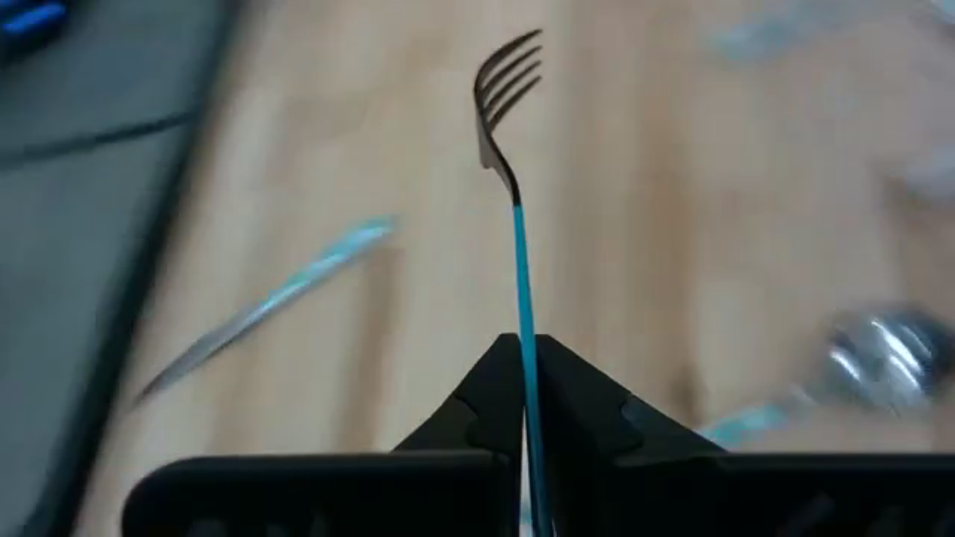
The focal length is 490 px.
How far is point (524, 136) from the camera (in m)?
0.324
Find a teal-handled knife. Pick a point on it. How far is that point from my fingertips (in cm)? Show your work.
Where the fingertips would meet: pixel (527, 357), depth ≈ 11.0 cm
Teal-handled knife: pixel (376, 228), depth ≈ 33.8 cm
Ahead = object depth - fingertip depth = 33.8 - 11.0 = 22.8 cm
Right of the fingertips ≈ -8.4 cm
Down from the fingertips ≈ -5.0 cm
Total distance = √(ahead² + right² + down²) = √(22.8² + (-8.4)² + (-5.0)²) = 24.8 cm
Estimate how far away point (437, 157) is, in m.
0.342
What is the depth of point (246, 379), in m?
0.330
